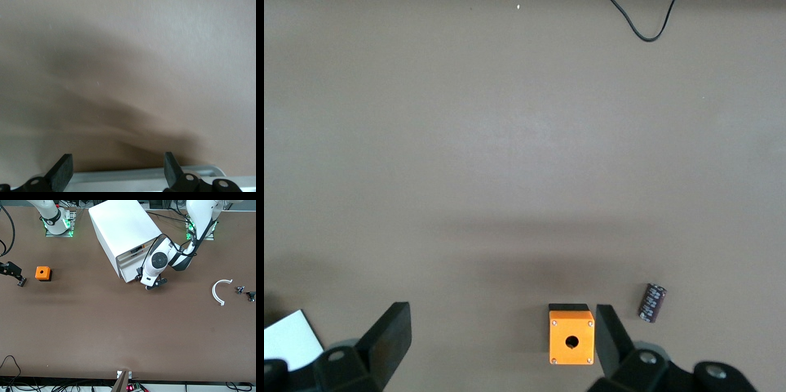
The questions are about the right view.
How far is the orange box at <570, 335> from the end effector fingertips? 15.6 in
